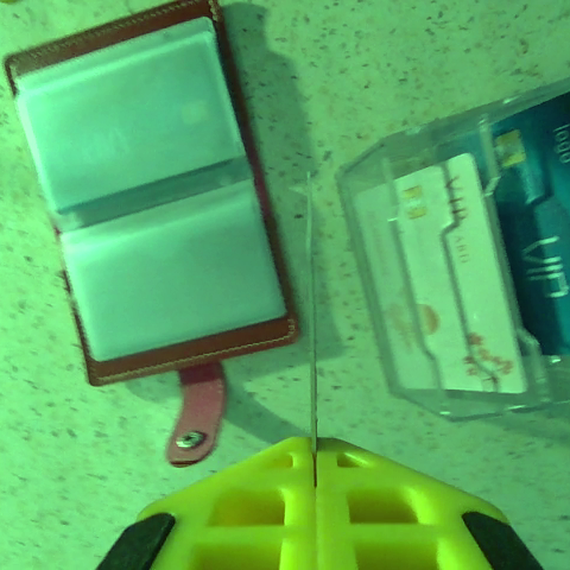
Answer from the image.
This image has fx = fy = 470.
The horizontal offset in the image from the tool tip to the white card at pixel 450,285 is 5 cm to the right.
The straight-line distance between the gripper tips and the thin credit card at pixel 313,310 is 12 cm.
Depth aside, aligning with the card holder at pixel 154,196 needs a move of 7 cm to the left and 2 cm up.
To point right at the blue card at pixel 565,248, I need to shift 8 cm to the right and 2 cm up.
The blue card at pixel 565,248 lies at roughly 15 cm from the camera.
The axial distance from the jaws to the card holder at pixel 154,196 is 14 cm.
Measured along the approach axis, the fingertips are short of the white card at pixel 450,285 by 9 cm.
